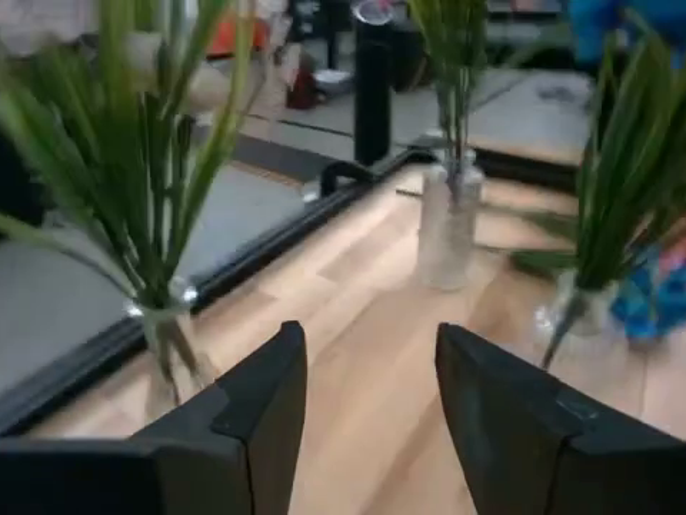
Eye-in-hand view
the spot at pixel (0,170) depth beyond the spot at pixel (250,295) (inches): 65.8
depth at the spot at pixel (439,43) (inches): 13.7
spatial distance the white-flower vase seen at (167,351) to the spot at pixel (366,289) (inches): 10.2
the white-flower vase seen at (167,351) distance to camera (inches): 9.3
